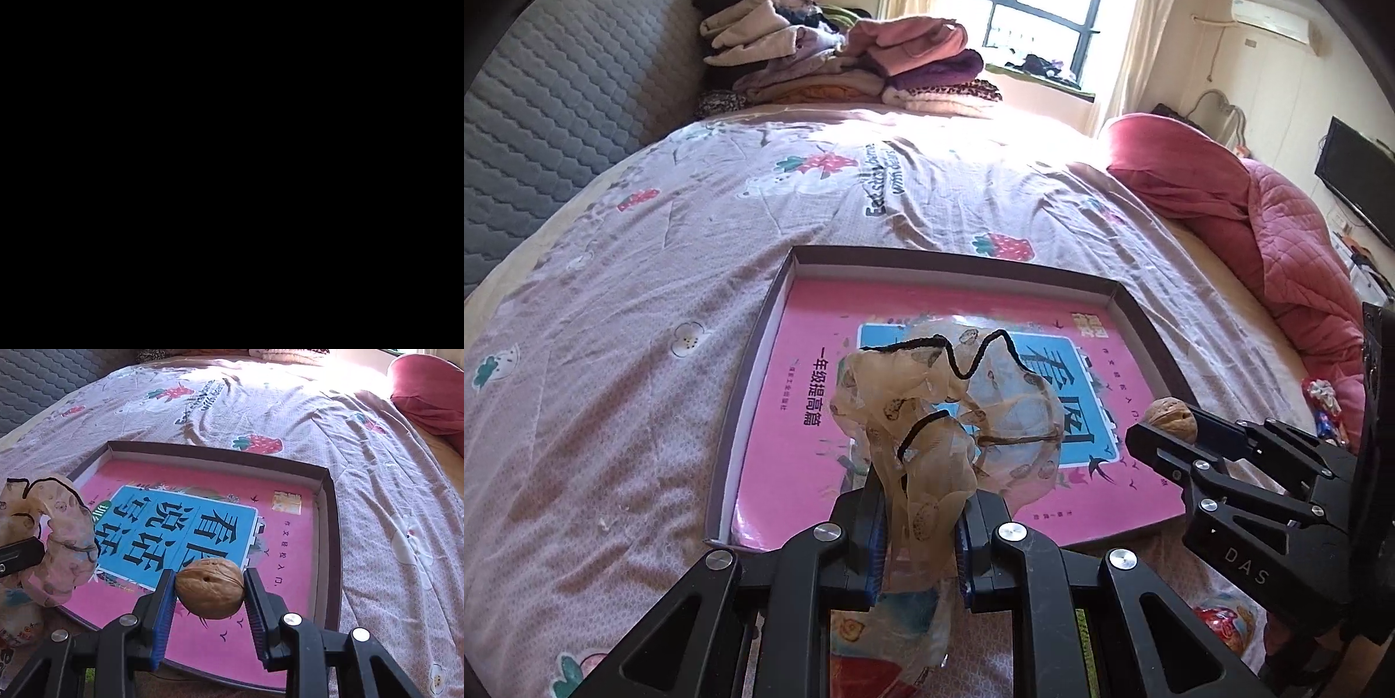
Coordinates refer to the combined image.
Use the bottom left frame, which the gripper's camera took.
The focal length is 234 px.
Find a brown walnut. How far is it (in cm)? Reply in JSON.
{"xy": [209, 588], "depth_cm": 10.0}
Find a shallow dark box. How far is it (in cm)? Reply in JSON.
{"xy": [329, 522], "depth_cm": 19.7}
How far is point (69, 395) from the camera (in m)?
0.66
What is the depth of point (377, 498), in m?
0.24
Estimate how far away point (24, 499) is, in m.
0.12
